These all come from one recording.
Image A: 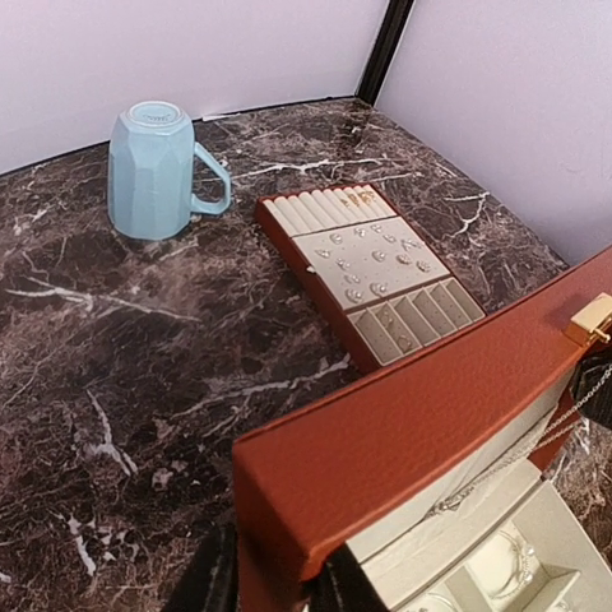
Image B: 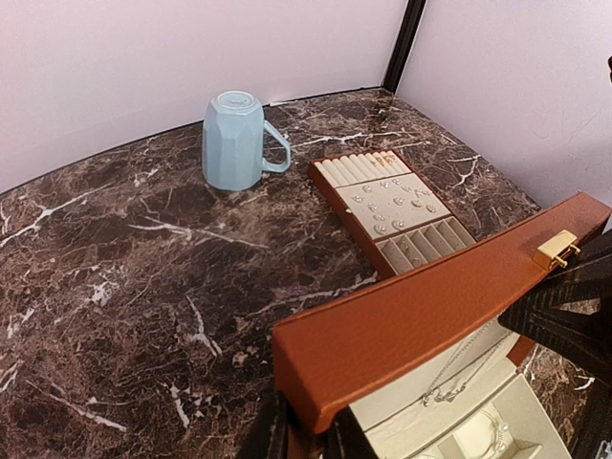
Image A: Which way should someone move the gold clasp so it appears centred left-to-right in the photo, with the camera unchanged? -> Left.
